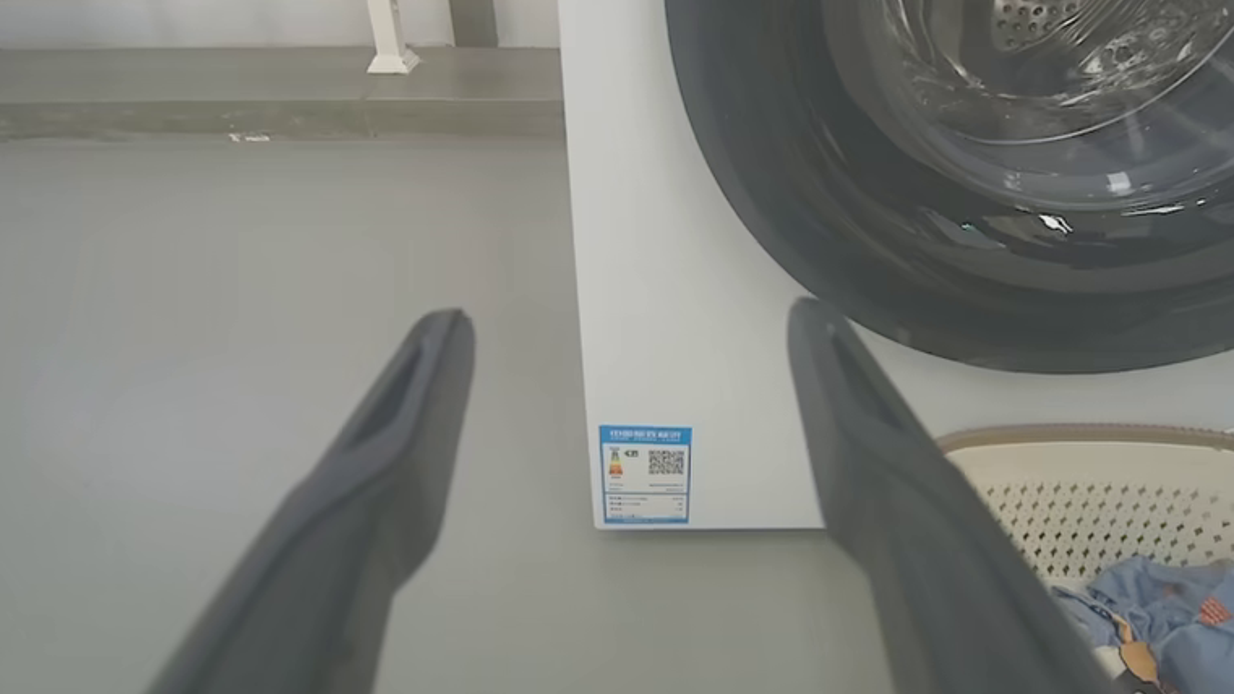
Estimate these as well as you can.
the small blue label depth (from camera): 58 centimetres
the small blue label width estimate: 7 centimetres
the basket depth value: 58 centimetres
